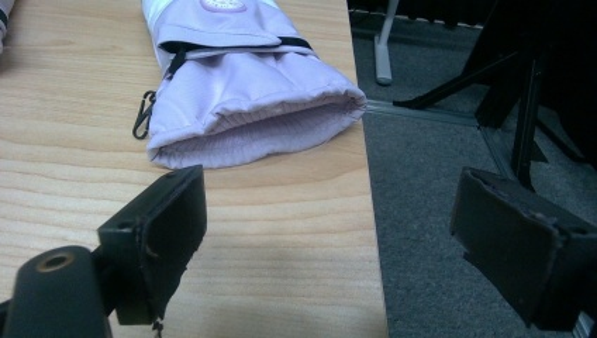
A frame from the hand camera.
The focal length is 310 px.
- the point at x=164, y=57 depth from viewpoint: 0.173m.
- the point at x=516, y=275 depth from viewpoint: 0.069m.
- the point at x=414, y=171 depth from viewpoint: 1.042m.
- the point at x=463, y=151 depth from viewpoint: 1.136m.
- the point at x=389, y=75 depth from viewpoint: 1.401m.
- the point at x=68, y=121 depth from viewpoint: 0.177m.
